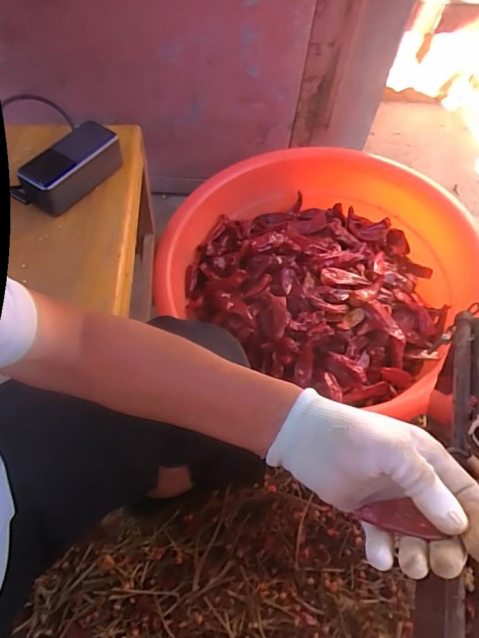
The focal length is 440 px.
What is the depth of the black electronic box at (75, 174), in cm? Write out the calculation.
Edges: (27, 200), (117, 137)
Actual size ≈ 14.1 cm
Size in the image = √((117 - 27)² + (200 - 137)²) = 110 px
Distance from the camera = focal length × actual size / size in the image = 440 × 14.1 / 110 = 56.4 cm
